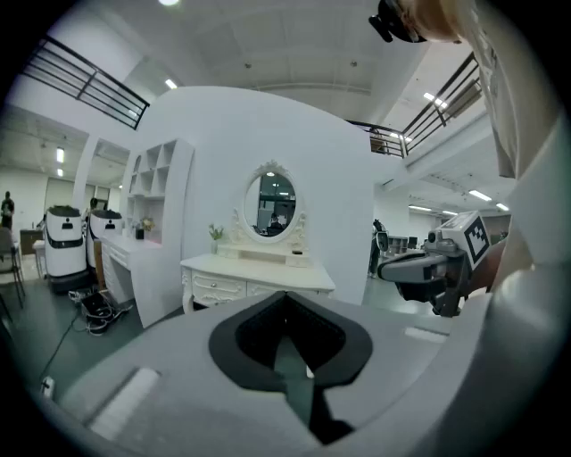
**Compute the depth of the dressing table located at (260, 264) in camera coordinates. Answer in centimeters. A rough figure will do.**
99 centimeters from the camera.

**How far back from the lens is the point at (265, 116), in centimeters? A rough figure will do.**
I'd estimate 120 centimeters.

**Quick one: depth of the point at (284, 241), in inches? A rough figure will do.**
Roughly 45 inches from the viewpoint.

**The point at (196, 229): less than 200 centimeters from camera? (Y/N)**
Y.

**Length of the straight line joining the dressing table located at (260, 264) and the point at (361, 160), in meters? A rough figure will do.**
Somewhere around 1.29 meters.

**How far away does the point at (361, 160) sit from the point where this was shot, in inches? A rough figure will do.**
I'd estimate 43 inches.

